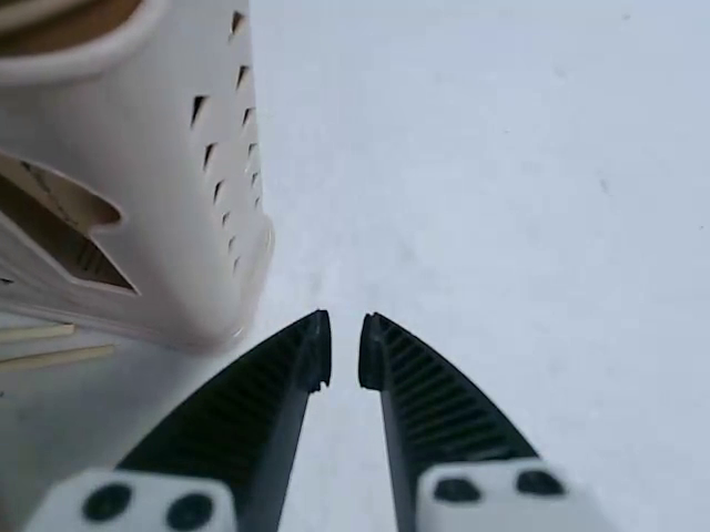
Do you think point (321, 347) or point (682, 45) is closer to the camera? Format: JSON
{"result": "point (321, 347)"}
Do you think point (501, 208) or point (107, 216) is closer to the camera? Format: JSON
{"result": "point (107, 216)"}
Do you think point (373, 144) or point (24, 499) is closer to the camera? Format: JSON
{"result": "point (24, 499)"}
